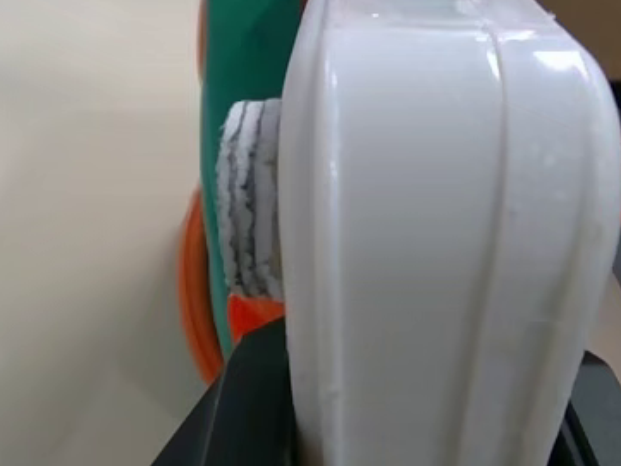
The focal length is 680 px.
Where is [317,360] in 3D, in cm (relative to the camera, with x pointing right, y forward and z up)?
(0.0, 5.7, -1.1)

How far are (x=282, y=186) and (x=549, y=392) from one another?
29mm

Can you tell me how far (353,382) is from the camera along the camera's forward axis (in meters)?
0.057

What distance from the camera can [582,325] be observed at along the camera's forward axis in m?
0.055

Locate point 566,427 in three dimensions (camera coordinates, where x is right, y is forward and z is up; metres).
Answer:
(0.025, 0.062, -0.019)

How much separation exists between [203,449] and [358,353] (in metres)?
0.018

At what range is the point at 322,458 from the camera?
0.197 feet

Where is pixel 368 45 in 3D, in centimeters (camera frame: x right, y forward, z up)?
(0.5, 5.9, 1.6)

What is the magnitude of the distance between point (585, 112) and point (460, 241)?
1.5 cm

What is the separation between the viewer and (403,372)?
0.056 m

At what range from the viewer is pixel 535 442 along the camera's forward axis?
2.28 inches

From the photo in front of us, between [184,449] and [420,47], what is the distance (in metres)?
0.042

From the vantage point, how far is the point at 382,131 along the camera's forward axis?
55mm

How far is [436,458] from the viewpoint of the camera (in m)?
0.058

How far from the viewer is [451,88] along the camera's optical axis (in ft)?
0.184

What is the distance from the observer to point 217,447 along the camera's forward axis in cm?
6.1
